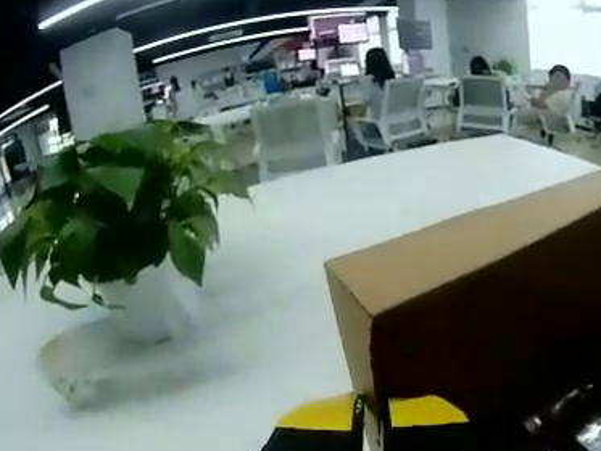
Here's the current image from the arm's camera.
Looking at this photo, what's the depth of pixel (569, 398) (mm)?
185 millimeters
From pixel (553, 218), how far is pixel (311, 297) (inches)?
16.2 inches
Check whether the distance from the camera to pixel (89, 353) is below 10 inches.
no
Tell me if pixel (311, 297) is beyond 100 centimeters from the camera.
no
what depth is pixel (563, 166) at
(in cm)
76.5 centimeters
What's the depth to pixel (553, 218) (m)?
0.103 meters
